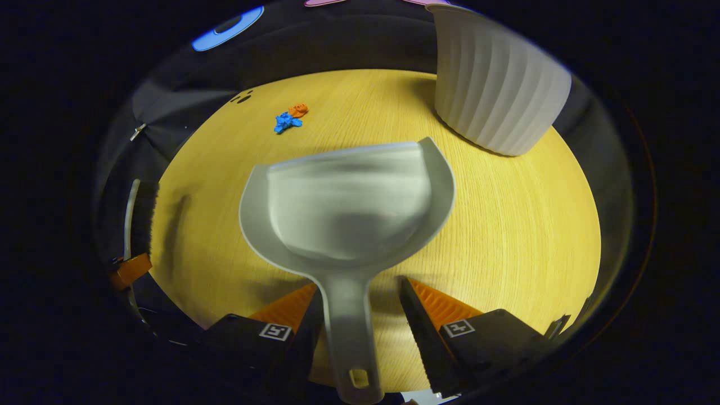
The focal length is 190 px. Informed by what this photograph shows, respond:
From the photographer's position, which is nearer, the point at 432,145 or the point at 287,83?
the point at 432,145

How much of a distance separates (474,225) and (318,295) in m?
0.154

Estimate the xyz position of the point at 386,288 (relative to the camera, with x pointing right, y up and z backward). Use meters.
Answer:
(0.022, -0.077, -0.133)

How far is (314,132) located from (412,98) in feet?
0.623

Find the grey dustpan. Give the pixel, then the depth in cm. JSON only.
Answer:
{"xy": [349, 202], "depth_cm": 16.6}

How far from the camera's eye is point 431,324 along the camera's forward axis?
0.070 m

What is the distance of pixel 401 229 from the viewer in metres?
0.151

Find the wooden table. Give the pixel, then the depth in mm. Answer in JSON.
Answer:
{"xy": [505, 225], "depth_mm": 142}

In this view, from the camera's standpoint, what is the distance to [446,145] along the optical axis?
19.6cm

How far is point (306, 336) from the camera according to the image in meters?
0.068

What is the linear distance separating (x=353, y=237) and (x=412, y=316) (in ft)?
0.289

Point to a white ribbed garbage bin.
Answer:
[500, 96]

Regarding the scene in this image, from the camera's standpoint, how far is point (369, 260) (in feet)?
0.457

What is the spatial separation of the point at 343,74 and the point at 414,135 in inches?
13.25

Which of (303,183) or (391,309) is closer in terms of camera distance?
(391,309)

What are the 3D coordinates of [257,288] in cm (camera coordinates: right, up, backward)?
(-10.5, -9.4, -14.4)

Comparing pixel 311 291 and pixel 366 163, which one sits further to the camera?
pixel 366 163

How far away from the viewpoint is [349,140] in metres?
0.214

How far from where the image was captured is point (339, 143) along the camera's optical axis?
0.213m

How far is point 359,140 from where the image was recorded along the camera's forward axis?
8.34 inches
